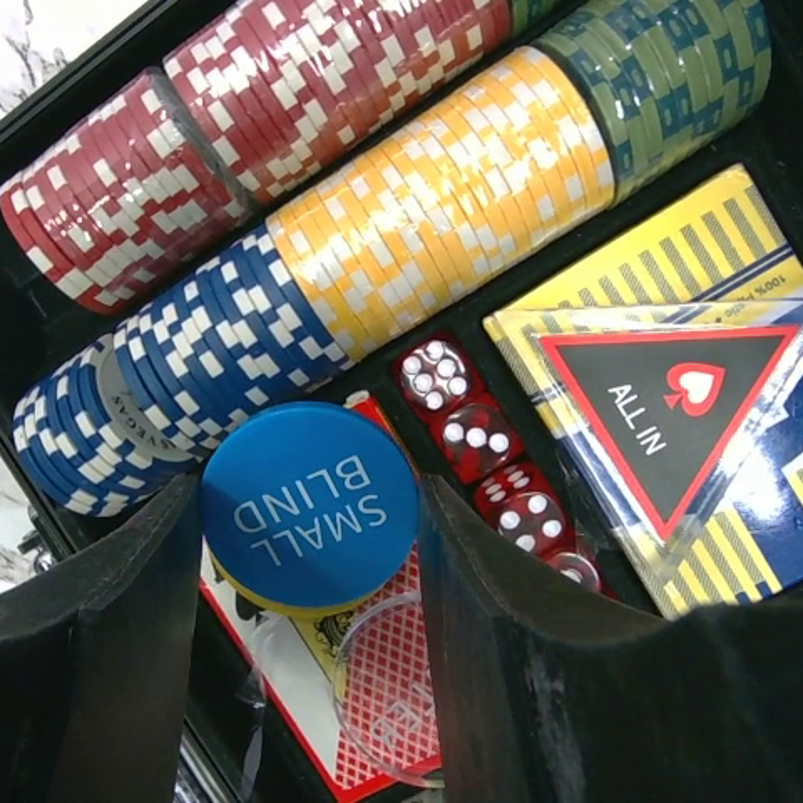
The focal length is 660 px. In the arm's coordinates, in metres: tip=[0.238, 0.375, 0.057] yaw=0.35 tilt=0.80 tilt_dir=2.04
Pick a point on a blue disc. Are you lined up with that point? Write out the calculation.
Blue disc: at (308, 501)
Spot straight below the gripper: (313, 491)
Offset right in the image ≈ 0.000 m
Offset up in the image ≈ -0.001 m
Image right, in the arm's axes = (cos(yaw), sin(yaw)) = (cos(0.35), sin(0.35)) = (0.939, 0.343)
Image up, in the arm's axes = (-sin(yaw), cos(yaw)) = (-0.343, 0.939)
Move = offset right · image right + offset up · image up = 0.000 · (0.939, 0.343) + (-0.001) · (-0.343, 0.939) = (0.000, -0.001) m
New position = tip + move = (0.238, 0.375) + (0.000, -0.001) = (0.238, 0.374) m
Length of the move = √(0.000² + (-0.001)²) = 0.001 m
Lined up (within 0.02 m)? 0.001 < 0.02, so yes
